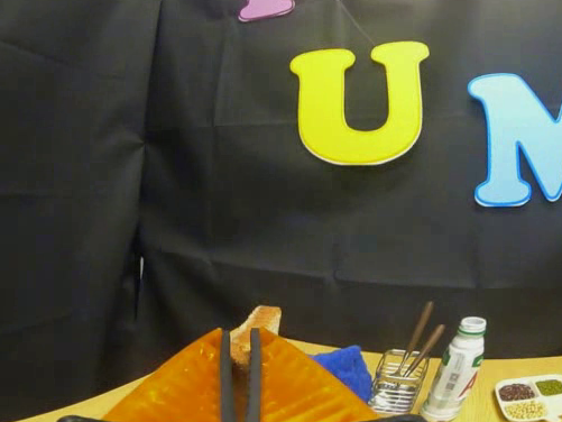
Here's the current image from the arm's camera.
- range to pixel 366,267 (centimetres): 73.7
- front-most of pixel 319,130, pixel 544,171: pixel 544,171
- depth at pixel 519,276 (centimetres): 59.7
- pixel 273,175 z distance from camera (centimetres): 82.7
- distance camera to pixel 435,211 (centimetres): 67.9
